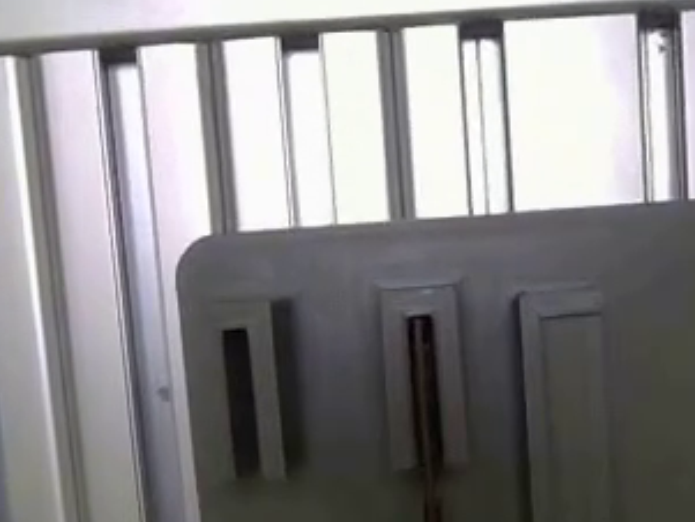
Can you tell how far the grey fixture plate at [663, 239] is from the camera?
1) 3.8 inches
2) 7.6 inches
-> 2
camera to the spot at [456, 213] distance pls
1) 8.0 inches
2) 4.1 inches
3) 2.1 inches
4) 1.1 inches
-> 1
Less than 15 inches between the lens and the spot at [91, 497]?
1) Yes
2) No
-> 1
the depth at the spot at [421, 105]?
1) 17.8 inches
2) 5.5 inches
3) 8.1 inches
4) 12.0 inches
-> 3
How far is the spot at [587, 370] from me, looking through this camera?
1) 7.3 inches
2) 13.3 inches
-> 1
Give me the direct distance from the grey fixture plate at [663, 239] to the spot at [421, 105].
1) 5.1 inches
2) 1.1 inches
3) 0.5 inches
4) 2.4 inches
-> 4
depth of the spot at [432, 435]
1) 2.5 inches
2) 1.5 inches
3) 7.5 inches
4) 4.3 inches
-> 3
